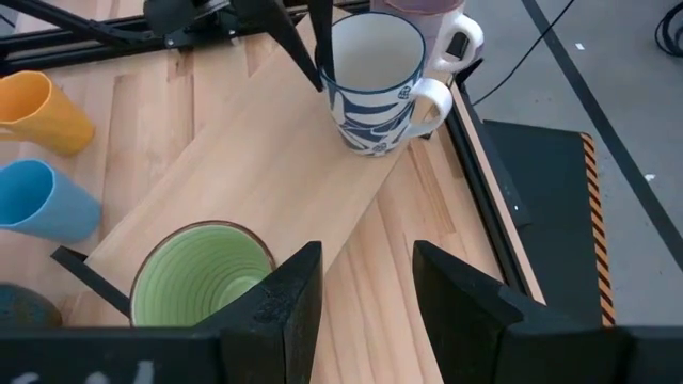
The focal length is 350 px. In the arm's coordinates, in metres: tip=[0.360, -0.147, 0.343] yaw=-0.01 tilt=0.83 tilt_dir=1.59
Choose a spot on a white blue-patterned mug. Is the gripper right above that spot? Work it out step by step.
White blue-patterned mug: pixel (387, 96)
Going straight down, the gripper lands at: (356, 340)
Error right in the picture ≈ 0.024 m
Error up in the picture ≈ 0.149 m
Picture right, in the arm's axes = (cos(yaw), sin(yaw)) = (cos(-0.01), sin(-0.01)) = (1.000, -0.010)
Picture up, in the arm's axes = (-sin(yaw), cos(yaw)) = (0.010, 1.000)
Move = error right * picture right + error up * picture up = 0.024 * (1.000, -0.010) + 0.149 * (0.010, 1.000) = (0.025, 0.149) m
Goal = tip + move = (0.360, -0.147) + (0.025, 0.149) = (0.385, 0.002) m
Length of the move = sqrt(0.025^2 + 0.149^2) = 0.151 m
Lined up (within 0.02 m)? 0.151 >= 0.02, so no
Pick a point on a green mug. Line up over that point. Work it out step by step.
Green mug: pixel (209, 261)
Going straight down, the gripper lands at: (356, 340)
Error right in the picture ≈ -0.107 m
Error up in the picture ≈ 0.037 m
Picture right, in the arm's axes = (cos(yaw), sin(yaw)) = (cos(-0.01), sin(-0.01)) = (1.000, -0.010)
Picture up, in the arm's axes = (-sin(yaw), cos(yaw)) = (0.010, 1.000)
Move = error right * picture right + error up * picture up = -0.107 * (1.000, -0.010) + 0.037 * (0.010, 1.000) = (-0.107, 0.038) m
Goal = tip + move = (0.360, -0.147) + (-0.107, 0.038) = (0.253, -0.109) m
Length of the move = sqrt((-0.107)^2 + 0.038^2) = 0.114 m
Lined up before moving (within 0.02 m)? 0.114 >= 0.02, so no
